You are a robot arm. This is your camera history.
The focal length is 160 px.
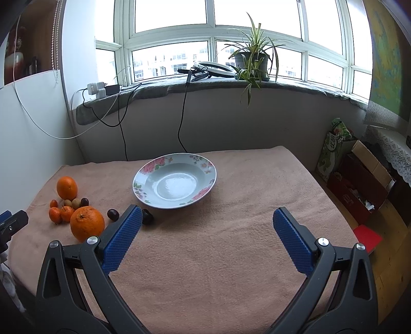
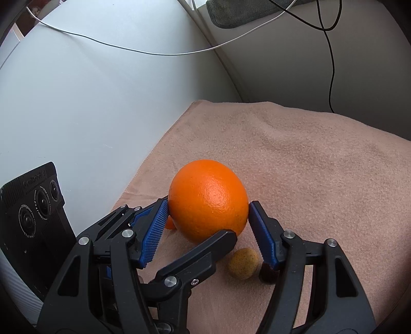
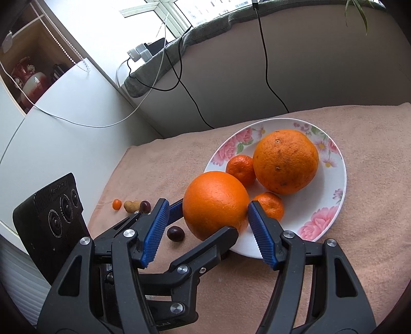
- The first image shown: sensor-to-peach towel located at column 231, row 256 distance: 19.8 centimetres.
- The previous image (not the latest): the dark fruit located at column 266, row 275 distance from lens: 9.5 centimetres.
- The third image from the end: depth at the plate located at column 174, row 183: 34.3 centimetres.
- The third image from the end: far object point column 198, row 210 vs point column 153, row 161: Point column 153, row 161.
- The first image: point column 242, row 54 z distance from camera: 41.2 centimetres.
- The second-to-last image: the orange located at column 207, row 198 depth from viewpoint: 9.7 centimetres.
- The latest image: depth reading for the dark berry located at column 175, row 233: 20.3 centimetres.
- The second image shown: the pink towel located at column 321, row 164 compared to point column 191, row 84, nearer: The pink towel located at column 321, row 164.
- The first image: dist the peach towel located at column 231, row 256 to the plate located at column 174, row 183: 20.1 centimetres.
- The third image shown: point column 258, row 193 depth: 18.8 centimetres.
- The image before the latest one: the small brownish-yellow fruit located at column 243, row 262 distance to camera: 10.6 centimetres.
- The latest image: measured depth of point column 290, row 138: 13.8 centimetres.
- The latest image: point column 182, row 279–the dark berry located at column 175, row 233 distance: 13.9 centimetres.
